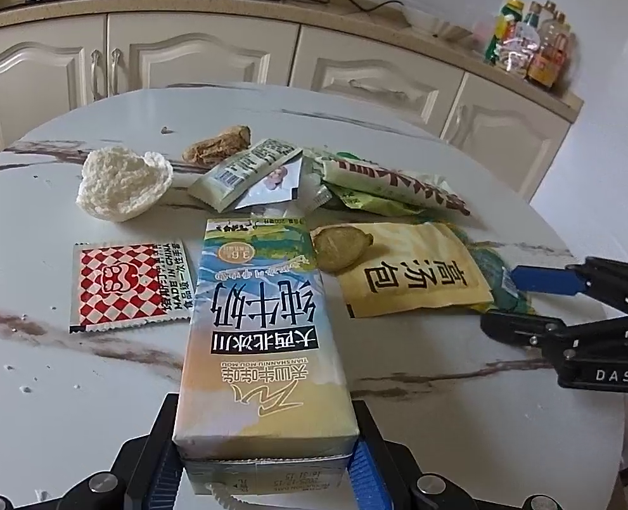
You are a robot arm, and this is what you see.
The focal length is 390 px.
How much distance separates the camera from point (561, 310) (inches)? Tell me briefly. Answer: The camera is separated from point (561, 310) by 10.8 in.
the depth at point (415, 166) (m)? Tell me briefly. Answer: The camera sees point (415, 166) at a depth of 0.388 m.
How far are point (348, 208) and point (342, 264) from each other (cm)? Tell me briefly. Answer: Measured point to point, point (348, 208) and point (342, 264) are 6.4 cm apart.
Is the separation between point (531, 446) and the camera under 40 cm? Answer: Yes.
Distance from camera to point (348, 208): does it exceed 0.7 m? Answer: No.
